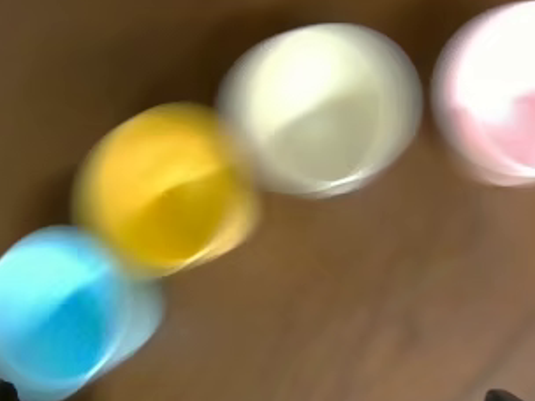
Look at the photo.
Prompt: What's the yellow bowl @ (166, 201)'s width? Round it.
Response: 3 inches

